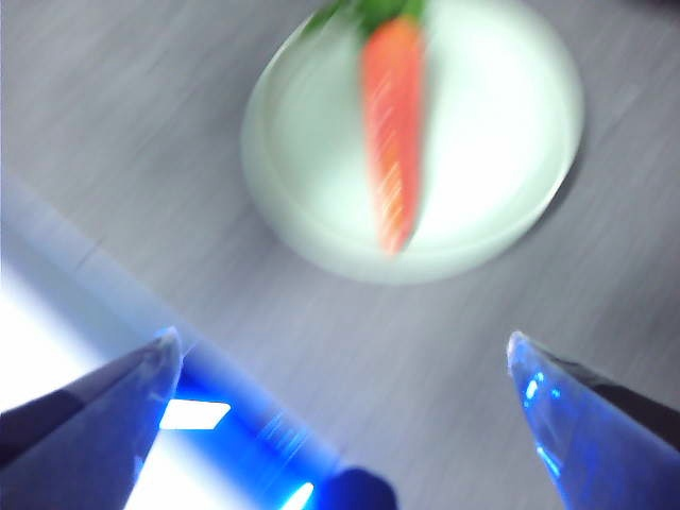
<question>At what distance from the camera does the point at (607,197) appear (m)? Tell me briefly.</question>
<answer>It's 0.291 m away.</answer>
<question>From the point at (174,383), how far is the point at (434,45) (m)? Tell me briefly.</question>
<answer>My estimate is 0.304 m.</answer>
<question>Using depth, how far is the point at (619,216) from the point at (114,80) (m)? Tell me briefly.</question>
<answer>Straight line: 0.366 m.</answer>
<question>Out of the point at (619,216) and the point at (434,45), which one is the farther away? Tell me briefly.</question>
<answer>The point at (434,45) is the more distant one.</answer>
